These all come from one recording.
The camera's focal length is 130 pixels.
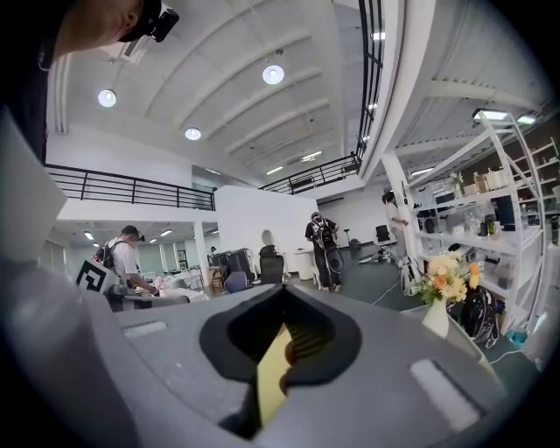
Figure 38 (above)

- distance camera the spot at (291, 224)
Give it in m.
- The spot at (291, 224) sits about 3.78 meters away.
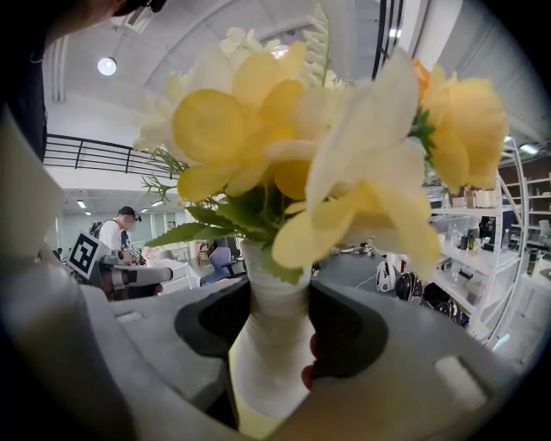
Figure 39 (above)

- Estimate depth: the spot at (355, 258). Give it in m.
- About 2.93 meters.
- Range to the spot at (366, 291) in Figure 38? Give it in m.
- Roughly 1.90 meters.
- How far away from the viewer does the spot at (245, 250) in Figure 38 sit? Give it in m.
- The camera is 3.93 meters from the spot at (245, 250) in Figure 38.
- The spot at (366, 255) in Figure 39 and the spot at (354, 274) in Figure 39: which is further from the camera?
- the spot at (366, 255) in Figure 39
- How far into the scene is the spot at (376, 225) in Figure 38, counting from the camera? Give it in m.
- I'd say 4.92 meters.
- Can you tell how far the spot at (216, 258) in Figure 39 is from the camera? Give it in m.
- I'd estimate 1.92 meters.
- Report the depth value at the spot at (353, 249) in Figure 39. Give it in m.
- Somewhere near 3.52 meters.
